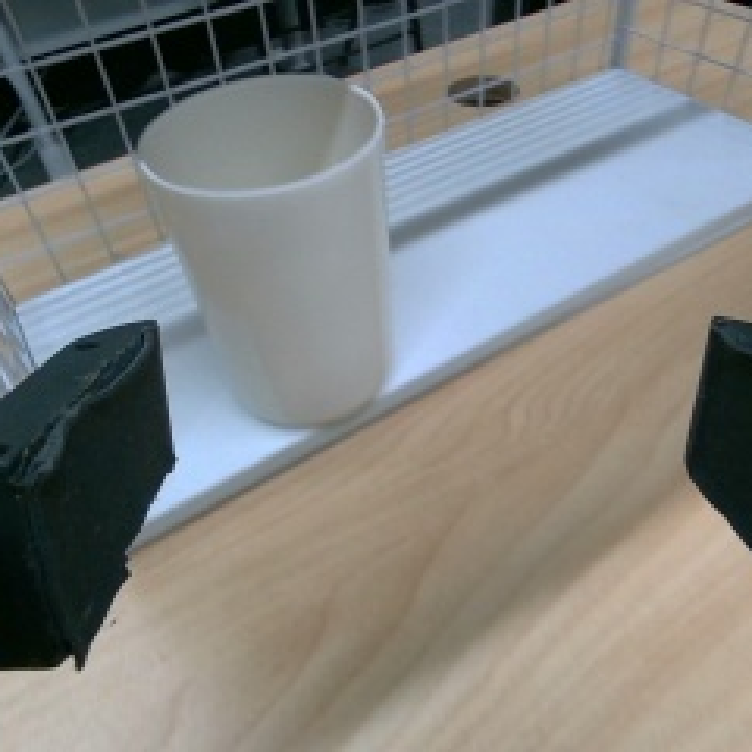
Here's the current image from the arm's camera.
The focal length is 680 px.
the cream cup width:
6.3cm
the cream cup span:
11.5cm
the cream cup camera range:
19.2cm
